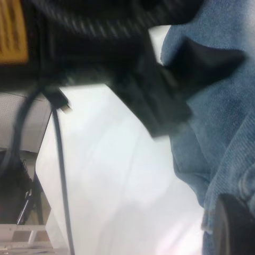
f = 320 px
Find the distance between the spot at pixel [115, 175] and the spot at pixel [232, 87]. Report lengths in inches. 10 inches
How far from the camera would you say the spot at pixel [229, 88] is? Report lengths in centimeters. 35 centimeters
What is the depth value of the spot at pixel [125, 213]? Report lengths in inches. 19 inches
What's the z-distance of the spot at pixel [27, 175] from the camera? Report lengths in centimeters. 283 centimeters
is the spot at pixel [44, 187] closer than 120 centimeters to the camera yep
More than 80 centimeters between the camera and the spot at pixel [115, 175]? nope
